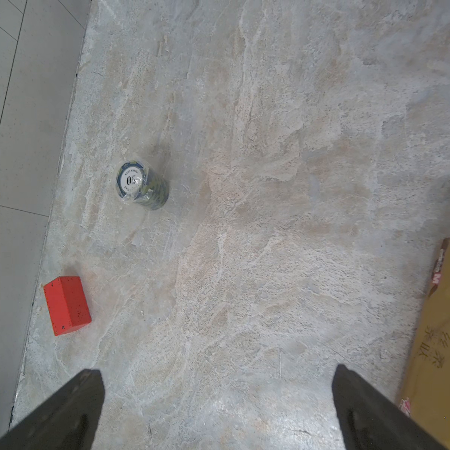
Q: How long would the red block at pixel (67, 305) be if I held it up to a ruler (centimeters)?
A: about 5.9 centimeters
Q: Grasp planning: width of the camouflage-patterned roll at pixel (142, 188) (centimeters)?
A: about 3.6 centimeters
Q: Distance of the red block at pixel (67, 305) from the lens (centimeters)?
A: about 28.3 centimeters
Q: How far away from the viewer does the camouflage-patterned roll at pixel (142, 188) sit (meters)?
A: about 0.248 meters
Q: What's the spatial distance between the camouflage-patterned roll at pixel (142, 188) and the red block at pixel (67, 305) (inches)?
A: about 6.1 inches
